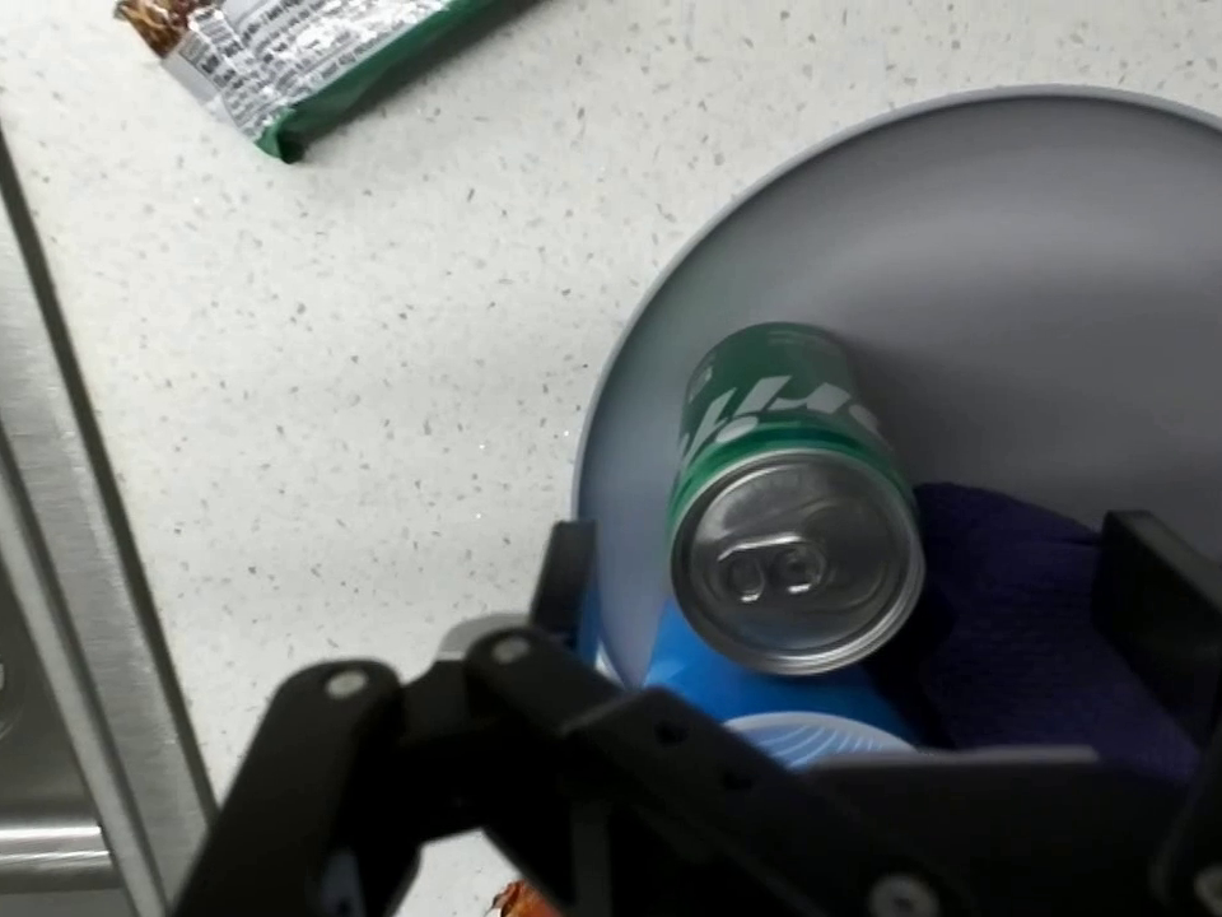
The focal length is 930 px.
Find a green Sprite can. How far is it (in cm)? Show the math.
Position in the image: (797, 558)
Edges: (671, 499), (912, 499)
Apparent span = 912 - 671 = 241 px
Actual span ≈ 5.2 cm
Distance from the camera = focal length × actual span / apparent span = 930 × 5.2 / 241 = 20.1 cm
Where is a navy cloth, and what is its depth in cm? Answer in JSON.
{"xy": [1029, 683], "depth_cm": 25.2}
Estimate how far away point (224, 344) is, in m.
0.294
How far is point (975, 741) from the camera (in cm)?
25.9
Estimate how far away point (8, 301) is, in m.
0.288
